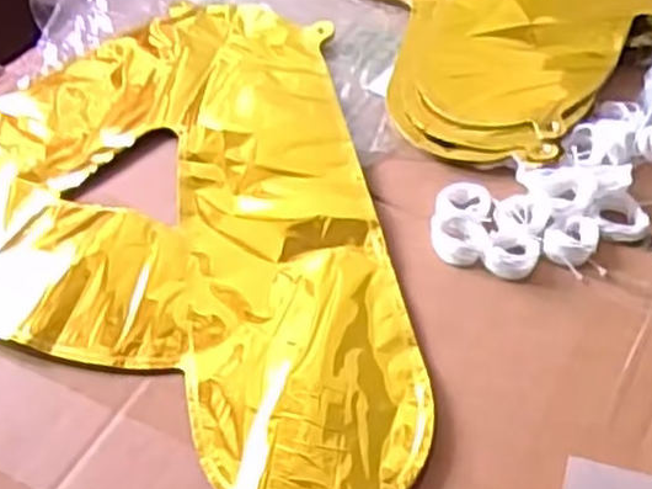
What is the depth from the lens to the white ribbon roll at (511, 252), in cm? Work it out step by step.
Opposite edges: (483, 254), (541, 254)
True span across the view ≈ 2.9 cm
Apparent span = 541 − 483 = 58 px
Focal length ≈ 880 px
Depth = focal length × true span ÷ apparent span = 880 × 2.9 ÷ 58 = 44.0 cm
